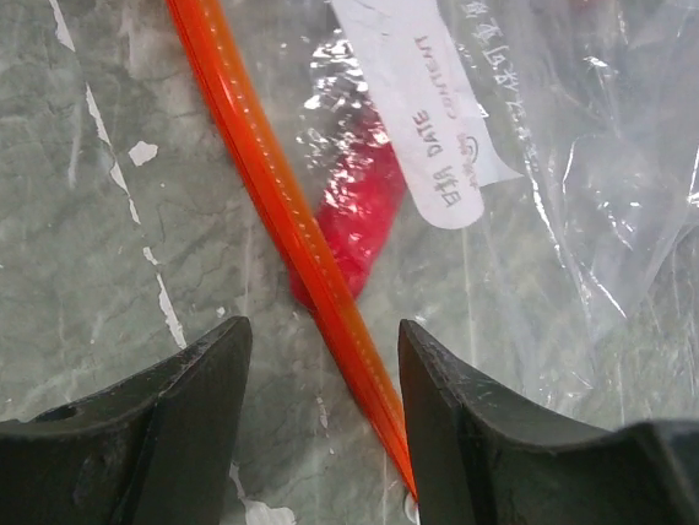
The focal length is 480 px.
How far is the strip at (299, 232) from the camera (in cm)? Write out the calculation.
Real size ~ 1.6 cm
Endpoints: (275, 243), (318, 224)
Apparent size = sqrt((318 - 275)**2 + (243 - 224)**2) = 47 px
Depth = focal length * real size / apparent size = 480 * 1.6 / 47 = 16.3 cm
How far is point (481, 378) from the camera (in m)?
0.10
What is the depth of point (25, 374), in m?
0.12
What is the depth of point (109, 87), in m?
0.14
